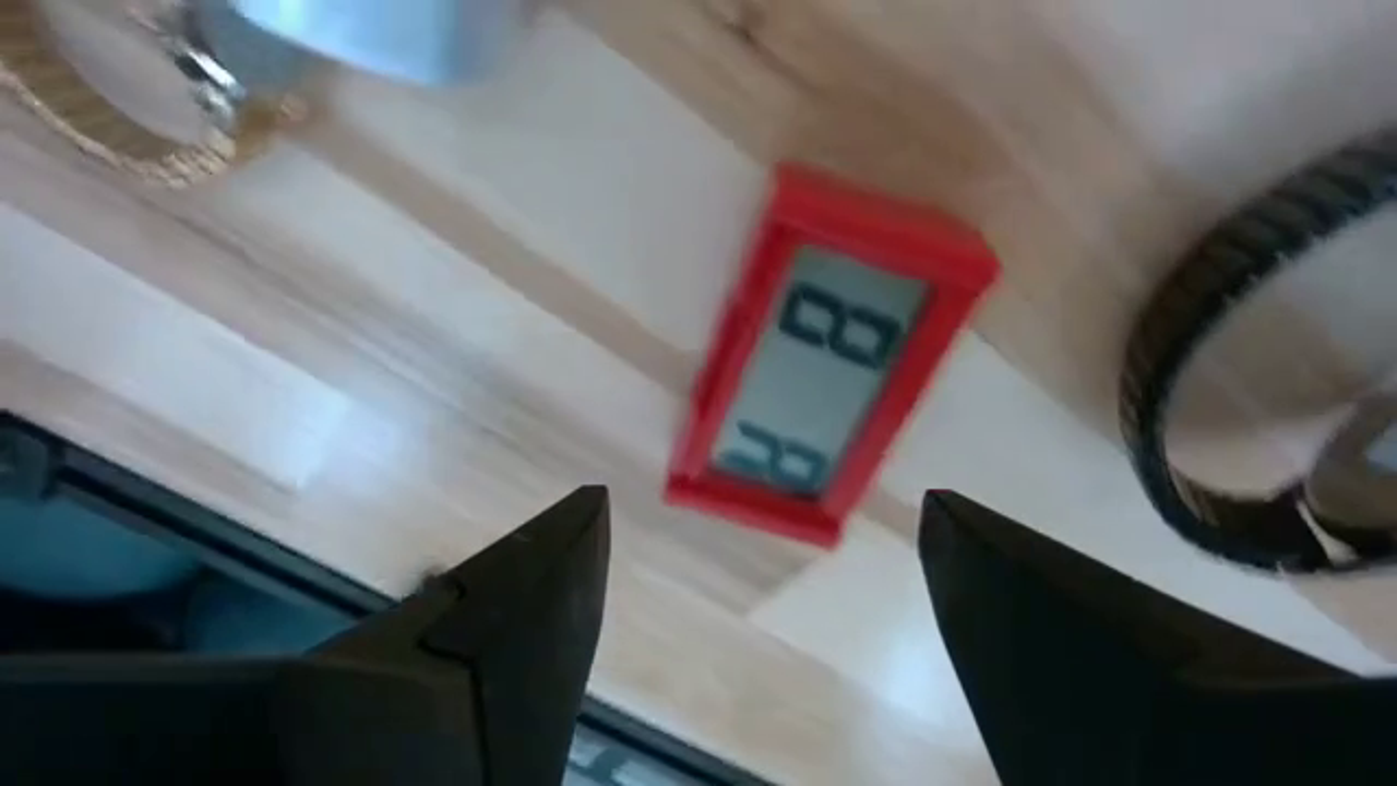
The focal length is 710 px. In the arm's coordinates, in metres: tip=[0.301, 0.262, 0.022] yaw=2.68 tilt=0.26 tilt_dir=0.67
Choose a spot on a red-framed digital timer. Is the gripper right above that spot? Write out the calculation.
Red-framed digital timer: at (826, 356)
Going straight down, the gripper lands at: (771, 442)
Error right in the picture ≈ 0.008 m
Error up in the picture ≈ 0.018 m
Picture right, in the arm's axes = (cos(yaw), sin(yaw)) = (cos(2.68), sin(2.68)) = (-0.895, 0.445)
Picture up, in the arm's axes = (-sin(yaw), cos(yaw)) = (-0.445, -0.895)
Move = error right * picture right + error up * picture up = 0.008 * (-0.895, 0.445) + 0.018 * (-0.445, -0.895) = (-0.015, -0.013) m
Goal = tip + move = (0.301, 0.262) + (-0.015, -0.013) = (0.286, 0.249) m
Length of the move = sqrt((-0.015)^2 + (-0.013)^2) = 0.01985 m
Lined up (within 0.02 m)? 0.01985 < 0.02, so yes
